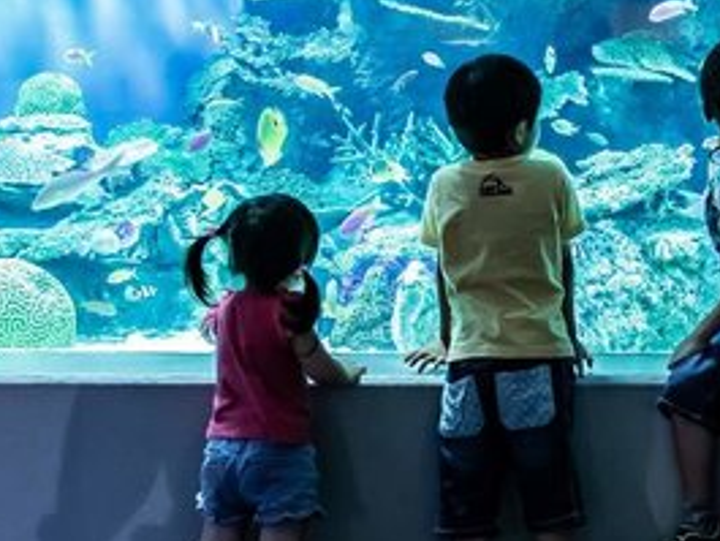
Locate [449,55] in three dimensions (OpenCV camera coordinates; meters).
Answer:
(0.33, -0.78, 4.50)

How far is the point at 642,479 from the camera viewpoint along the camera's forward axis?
10.1 ft

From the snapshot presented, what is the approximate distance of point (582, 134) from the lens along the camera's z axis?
431cm

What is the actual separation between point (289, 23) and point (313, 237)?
1720mm

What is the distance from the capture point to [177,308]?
168 inches

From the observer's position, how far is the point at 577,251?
172 inches

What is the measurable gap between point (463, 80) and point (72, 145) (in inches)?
78.4

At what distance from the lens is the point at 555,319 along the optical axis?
9.57 feet

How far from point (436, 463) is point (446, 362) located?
0.29 m

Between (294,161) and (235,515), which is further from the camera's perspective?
(294,161)

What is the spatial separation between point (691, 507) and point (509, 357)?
1.96ft

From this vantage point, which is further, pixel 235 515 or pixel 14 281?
pixel 14 281

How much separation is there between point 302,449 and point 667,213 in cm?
184

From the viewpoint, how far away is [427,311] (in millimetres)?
4164

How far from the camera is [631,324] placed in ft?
13.5

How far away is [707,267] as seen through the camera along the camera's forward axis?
13.5ft

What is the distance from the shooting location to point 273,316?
9.72ft

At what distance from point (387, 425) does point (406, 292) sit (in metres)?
1.14

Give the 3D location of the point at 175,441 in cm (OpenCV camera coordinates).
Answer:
(-46, 43, 328)

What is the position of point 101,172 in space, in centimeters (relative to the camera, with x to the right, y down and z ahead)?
(-89, -35, 447)

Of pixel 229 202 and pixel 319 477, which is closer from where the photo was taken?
pixel 319 477
